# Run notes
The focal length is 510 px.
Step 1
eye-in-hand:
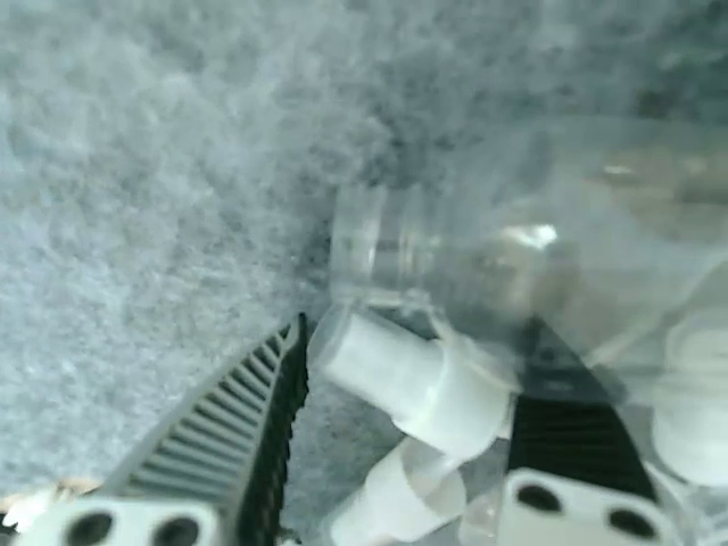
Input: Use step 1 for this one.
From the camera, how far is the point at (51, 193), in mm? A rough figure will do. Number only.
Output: 109
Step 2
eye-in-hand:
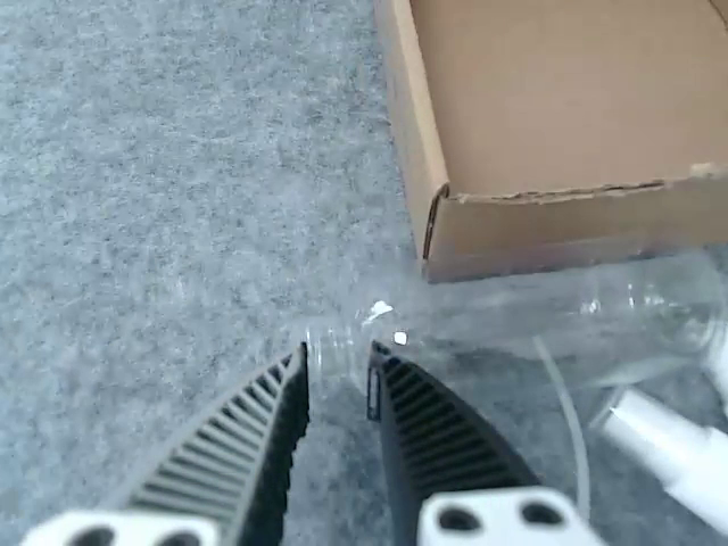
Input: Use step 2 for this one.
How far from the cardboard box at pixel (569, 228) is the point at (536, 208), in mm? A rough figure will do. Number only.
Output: 18
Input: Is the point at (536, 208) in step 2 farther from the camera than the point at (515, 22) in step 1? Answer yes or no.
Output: Yes
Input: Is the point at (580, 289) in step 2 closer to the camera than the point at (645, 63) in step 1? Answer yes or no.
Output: No
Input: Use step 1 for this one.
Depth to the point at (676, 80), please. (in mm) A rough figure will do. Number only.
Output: 84
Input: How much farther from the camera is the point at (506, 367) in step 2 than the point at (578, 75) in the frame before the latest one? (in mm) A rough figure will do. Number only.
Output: 64
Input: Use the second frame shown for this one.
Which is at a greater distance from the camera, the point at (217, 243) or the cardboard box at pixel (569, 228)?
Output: point at (217, 243)
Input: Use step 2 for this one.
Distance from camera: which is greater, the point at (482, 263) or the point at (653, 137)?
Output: point at (653, 137)
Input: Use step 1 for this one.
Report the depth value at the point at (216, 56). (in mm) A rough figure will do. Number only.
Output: 90
